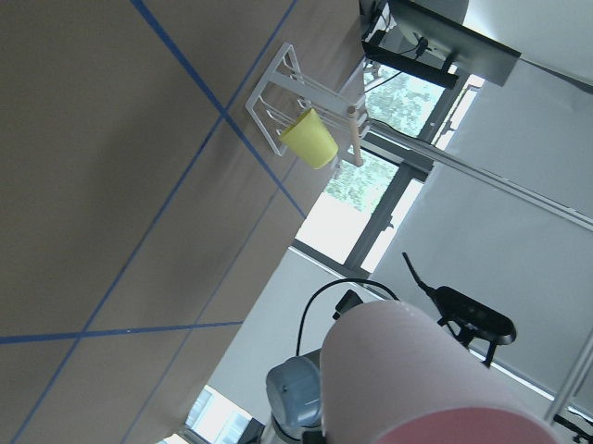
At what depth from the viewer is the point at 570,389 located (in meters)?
1.214

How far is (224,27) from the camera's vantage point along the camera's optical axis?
22.51 inches

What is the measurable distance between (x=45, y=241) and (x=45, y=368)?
0.222 metres

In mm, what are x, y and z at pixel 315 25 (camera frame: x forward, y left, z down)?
(799, -34, -370)

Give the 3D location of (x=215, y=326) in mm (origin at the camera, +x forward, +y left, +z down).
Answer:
(1155, 219, 273)

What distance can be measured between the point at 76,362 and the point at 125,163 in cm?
33.6

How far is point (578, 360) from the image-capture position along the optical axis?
4.007 feet

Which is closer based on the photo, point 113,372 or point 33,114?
point 33,114

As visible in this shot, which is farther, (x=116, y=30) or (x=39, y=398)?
(x=39, y=398)

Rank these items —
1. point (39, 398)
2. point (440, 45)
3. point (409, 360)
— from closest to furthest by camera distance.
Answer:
1. point (409, 360)
2. point (39, 398)
3. point (440, 45)

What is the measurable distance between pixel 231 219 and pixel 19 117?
539 mm

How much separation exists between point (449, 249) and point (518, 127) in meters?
0.878

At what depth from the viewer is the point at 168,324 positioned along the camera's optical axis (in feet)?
2.902

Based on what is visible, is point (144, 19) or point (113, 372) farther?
point (113, 372)

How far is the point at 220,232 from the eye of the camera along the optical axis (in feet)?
2.917

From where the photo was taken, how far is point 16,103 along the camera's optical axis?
14.72 inches

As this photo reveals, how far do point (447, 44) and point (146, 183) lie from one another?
837 mm

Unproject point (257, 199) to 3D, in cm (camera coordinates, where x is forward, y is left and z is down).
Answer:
(97.2, 9.0, -5.7)

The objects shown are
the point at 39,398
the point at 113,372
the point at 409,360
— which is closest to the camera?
the point at 409,360

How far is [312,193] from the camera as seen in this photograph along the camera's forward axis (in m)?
1.350

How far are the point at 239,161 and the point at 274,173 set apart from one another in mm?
196

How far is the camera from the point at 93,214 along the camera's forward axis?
0.529 m

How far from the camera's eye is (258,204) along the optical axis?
99.4cm
